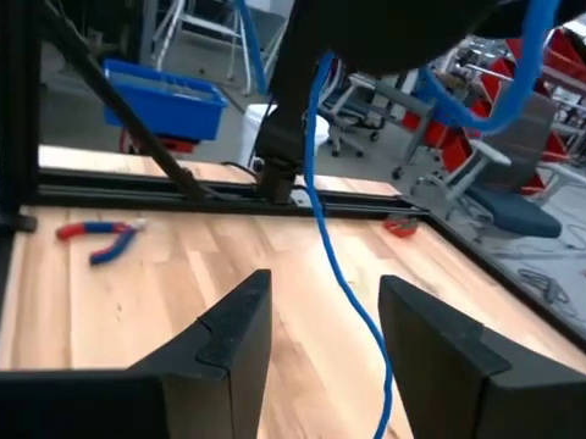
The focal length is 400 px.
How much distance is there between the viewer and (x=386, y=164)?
3867mm

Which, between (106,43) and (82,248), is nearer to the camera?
(82,248)

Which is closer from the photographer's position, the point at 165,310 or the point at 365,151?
the point at 165,310

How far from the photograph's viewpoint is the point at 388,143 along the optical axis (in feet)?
14.797

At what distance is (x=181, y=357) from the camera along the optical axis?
0.198 ft

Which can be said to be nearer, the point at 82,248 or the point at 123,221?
the point at 82,248

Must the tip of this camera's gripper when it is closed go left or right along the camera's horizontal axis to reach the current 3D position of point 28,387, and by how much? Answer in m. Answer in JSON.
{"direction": "left", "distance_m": 0.033}

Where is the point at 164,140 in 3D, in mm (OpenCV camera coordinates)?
(-638, -390, 1948)

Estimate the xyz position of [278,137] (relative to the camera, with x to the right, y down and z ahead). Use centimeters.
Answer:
(-2.1, -12.3, 59.2)

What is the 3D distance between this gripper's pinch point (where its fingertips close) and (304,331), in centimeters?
35.2

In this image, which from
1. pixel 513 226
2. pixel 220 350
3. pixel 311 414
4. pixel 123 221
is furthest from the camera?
pixel 513 226

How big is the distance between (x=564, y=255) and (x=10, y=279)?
3.810 m

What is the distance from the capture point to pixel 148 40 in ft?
7.955

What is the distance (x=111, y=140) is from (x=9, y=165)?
6.797 ft

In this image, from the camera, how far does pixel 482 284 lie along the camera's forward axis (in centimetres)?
67.5

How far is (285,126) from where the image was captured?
0.584 m

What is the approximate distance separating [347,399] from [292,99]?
15.50 inches

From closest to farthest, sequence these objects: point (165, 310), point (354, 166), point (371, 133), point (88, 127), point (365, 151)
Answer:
point (165, 310) → point (88, 127) → point (354, 166) → point (365, 151) → point (371, 133)

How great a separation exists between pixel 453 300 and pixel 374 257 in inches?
5.30

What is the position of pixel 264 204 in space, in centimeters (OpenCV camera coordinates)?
(-4.7, -2.5, 64.4)

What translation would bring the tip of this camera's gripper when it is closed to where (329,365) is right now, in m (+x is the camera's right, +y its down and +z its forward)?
(0.027, 0.133, 0.301)

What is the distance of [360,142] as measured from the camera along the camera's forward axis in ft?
13.663

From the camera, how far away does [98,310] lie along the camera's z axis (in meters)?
0.379

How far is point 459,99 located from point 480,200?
1.557 m

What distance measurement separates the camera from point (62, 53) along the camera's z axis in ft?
1.356

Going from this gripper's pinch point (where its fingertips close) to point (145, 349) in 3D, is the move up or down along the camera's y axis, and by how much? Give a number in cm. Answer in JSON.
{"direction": "down", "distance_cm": 10.0}

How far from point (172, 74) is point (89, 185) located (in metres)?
1.662
